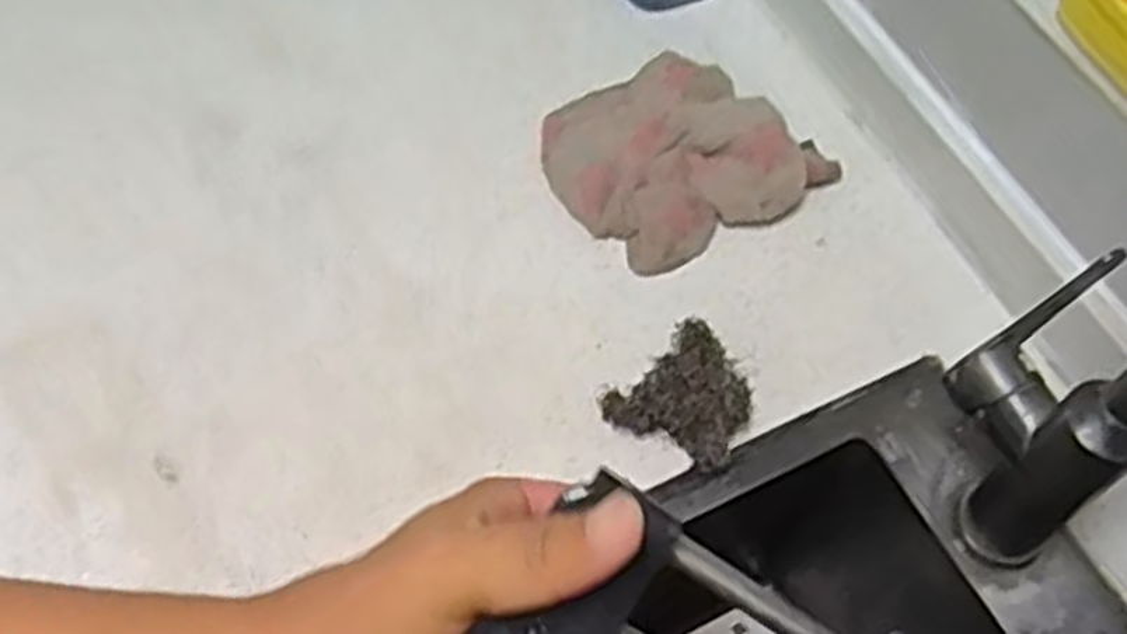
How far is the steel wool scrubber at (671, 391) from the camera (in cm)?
59.0
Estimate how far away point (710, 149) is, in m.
0.661
